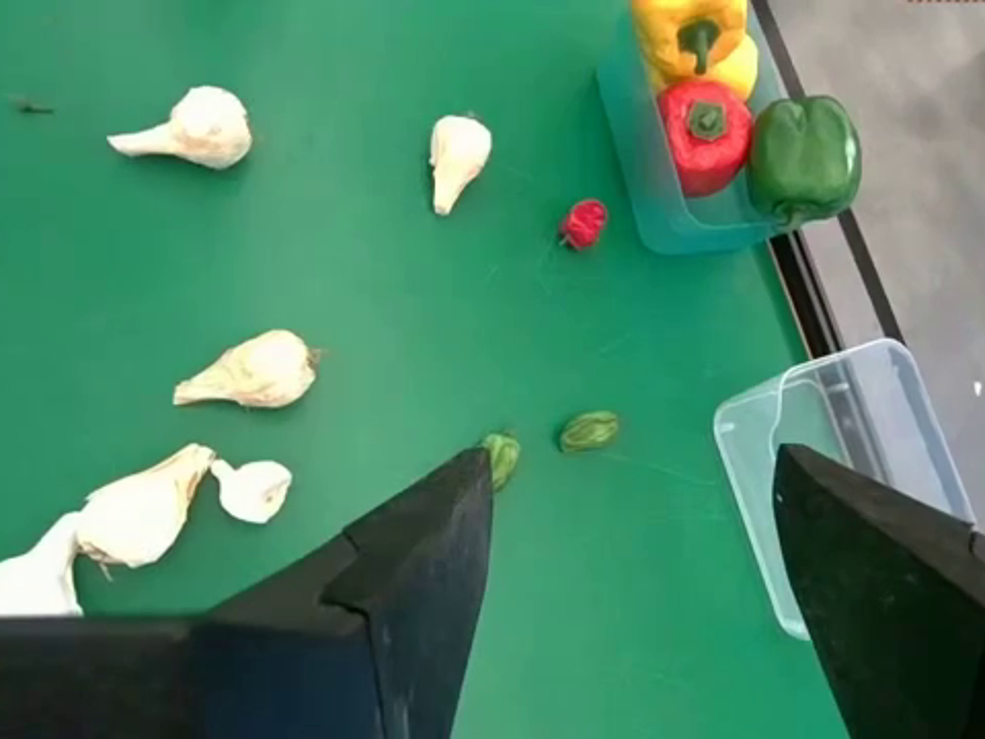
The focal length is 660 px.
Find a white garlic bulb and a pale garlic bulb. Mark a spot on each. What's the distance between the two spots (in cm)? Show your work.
White garlic bulb: pixel (259, 376), depth ≈ 34.2 cm
Pale garlic bulb: pixel (253, 485), depth ≈ 33.6 cm
Difference across the image ≈ 5.5 cm
Depth difference = 34.2 - 33.6 = 0.6 cm
Total distance = √(difference across the image² + depth difference²) = √(5.5² + 0.6²) = 5.5 cm
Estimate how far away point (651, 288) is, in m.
0.50
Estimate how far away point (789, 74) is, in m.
2.00
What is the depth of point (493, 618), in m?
0.39
